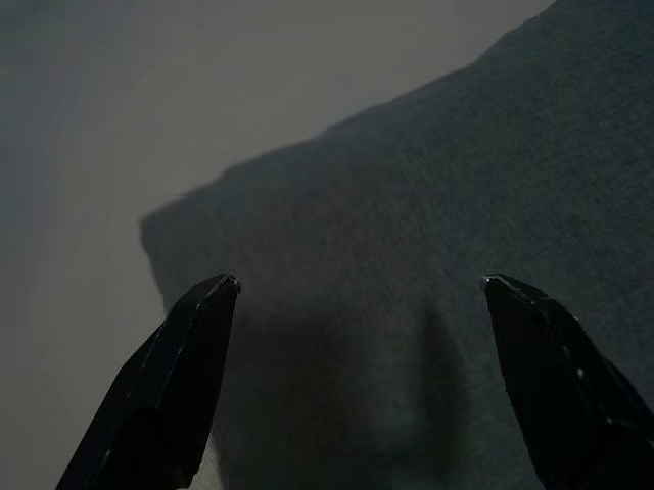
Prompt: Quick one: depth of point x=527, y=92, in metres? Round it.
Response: 0.17

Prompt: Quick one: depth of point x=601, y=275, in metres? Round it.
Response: 0.14

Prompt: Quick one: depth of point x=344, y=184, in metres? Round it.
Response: 0.17

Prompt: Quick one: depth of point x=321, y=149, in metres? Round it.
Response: 0.18

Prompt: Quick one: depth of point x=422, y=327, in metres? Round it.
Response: 0.15

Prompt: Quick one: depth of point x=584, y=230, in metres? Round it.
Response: 0.15

